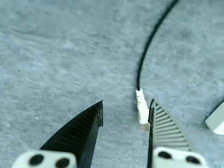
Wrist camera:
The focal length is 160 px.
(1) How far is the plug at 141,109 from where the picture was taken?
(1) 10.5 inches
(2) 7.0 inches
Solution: 2
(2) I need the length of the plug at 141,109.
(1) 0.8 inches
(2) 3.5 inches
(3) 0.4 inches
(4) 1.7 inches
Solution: 4
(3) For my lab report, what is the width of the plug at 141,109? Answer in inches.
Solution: 0.4 inches
